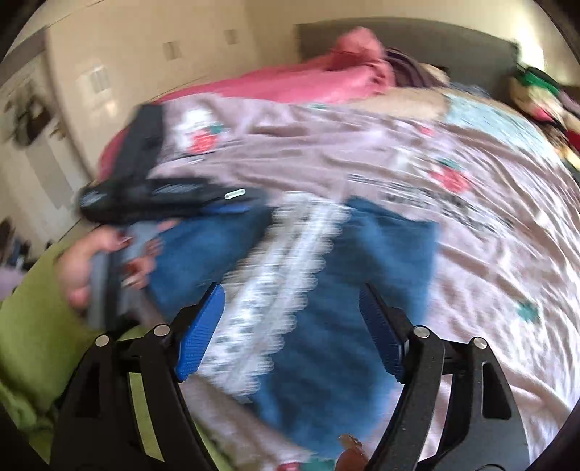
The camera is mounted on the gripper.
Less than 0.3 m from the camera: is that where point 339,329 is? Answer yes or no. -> yes
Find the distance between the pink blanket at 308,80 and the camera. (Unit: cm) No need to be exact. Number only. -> 70
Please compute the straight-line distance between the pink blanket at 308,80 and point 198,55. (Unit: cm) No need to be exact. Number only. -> 190
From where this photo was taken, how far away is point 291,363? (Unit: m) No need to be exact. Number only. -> 0.15
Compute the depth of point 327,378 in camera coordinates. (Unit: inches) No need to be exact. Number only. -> 5
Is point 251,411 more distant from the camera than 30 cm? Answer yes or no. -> no
